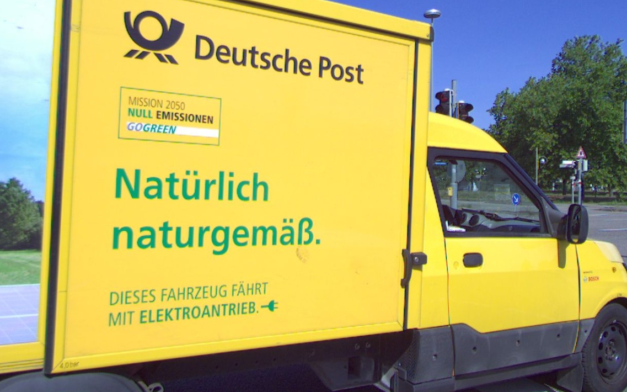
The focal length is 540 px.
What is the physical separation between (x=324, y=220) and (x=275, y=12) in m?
0.91

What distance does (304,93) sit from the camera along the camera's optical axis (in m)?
2.42

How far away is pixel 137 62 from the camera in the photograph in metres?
2.04

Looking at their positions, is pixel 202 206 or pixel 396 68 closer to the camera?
pixel 202 206

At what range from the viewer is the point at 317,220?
2.48 metres

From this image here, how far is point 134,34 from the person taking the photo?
2.01 meters

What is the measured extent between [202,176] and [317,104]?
2.03 feet

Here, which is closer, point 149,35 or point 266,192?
point 149,35

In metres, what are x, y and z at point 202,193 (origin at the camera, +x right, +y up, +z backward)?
(-0.45, 0.01, -2.20)

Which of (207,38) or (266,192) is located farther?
(266,192)

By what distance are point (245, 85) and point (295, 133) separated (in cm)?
31

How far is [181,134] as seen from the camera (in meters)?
2.15

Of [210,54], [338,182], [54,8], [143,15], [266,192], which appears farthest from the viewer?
[338,182]

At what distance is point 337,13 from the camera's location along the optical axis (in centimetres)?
242

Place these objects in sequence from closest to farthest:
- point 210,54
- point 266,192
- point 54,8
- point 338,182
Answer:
point 54,8 < point 210,54 < point 266,192 < point 338,182

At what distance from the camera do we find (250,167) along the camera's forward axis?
7.59 ft

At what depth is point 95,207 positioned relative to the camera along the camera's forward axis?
79.2 inches

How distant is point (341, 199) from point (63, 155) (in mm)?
1193

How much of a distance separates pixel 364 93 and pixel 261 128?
555 mm

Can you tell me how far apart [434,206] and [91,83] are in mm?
2852

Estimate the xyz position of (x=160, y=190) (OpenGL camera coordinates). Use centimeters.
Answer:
(-60, 2, -213)

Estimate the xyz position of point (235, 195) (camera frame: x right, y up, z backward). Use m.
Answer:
(-0.33, 0.01, -2.27)

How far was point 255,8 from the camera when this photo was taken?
7.40 feet
